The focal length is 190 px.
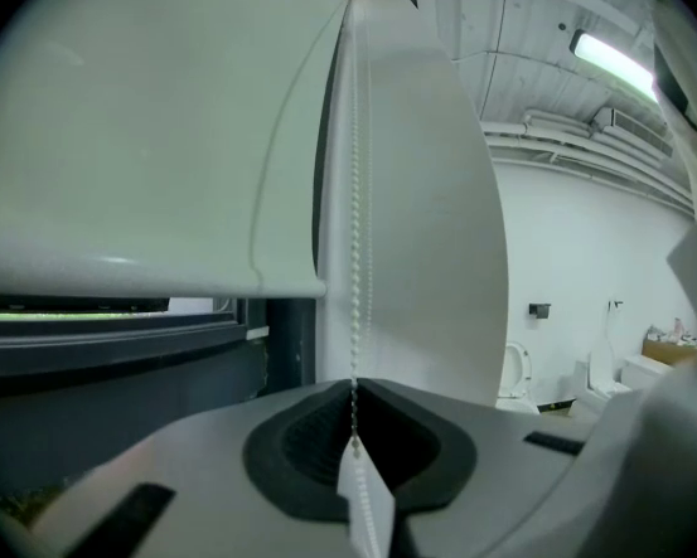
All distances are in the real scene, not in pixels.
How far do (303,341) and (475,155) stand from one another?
12.33 inches

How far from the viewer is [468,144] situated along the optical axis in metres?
0.195

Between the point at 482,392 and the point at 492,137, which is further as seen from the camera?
the point at 492,137

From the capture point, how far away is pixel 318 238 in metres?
0.250

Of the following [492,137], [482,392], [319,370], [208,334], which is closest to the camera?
[208,334]

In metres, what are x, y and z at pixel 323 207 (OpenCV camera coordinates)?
(-0.034, -0.099, 0.251)

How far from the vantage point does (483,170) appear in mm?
187

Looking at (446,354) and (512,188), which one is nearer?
(446,354)

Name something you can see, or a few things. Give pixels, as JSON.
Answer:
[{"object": "bead chain", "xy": [354, 218]}]

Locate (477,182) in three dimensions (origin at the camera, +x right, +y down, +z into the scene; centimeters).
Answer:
(15.3, -11.8, 19.0)

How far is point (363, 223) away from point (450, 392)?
0.746 feet

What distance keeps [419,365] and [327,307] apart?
0.130 metres

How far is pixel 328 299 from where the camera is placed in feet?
0.779

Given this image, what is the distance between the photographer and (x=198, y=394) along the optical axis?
0.128 metres

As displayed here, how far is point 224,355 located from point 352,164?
0.282 metres

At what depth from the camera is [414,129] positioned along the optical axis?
220 mm

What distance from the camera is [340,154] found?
0.837ft

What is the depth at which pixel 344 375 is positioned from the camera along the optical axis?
22.3 centimetres
